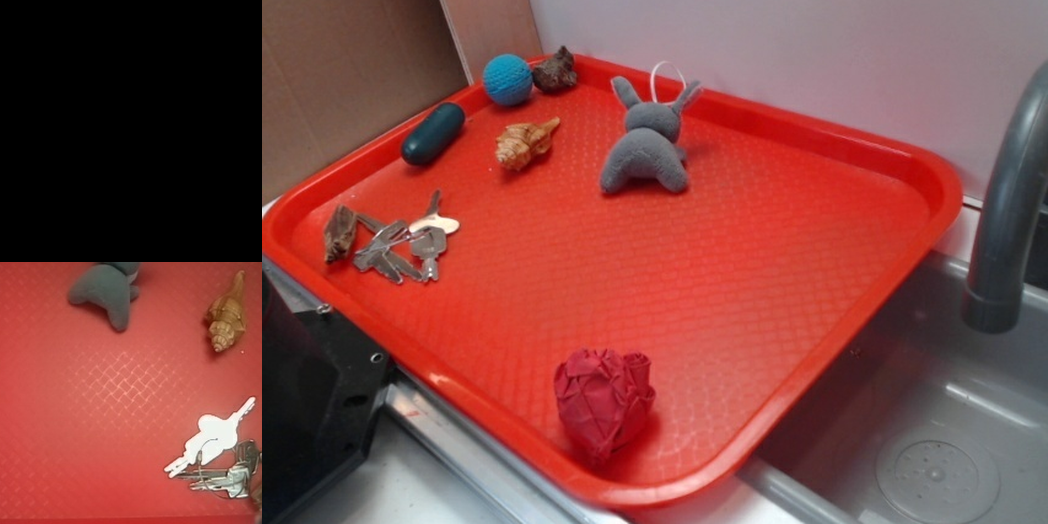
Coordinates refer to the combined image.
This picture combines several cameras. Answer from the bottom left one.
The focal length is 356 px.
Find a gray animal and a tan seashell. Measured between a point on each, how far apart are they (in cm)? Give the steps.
Gray animal: at (111, 268), depth: about 28.1 cm
Tan seashell: at (227, 313), depth: about 28.2 cm
Offset across the image: about 10.0 cm
Depth offset = 28.2 - 28.1 = 0.1 cm
Straight-line distance = sqrt(offset across the image^2 + depth offset^2) = sqrt(10.0^2 + 0.1^2) = 10.0 cm
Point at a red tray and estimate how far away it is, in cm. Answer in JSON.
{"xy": [117, 449], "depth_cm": 30.0}
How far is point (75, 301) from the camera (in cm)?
30.4
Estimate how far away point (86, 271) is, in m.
0.290
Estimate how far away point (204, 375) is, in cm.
30.6
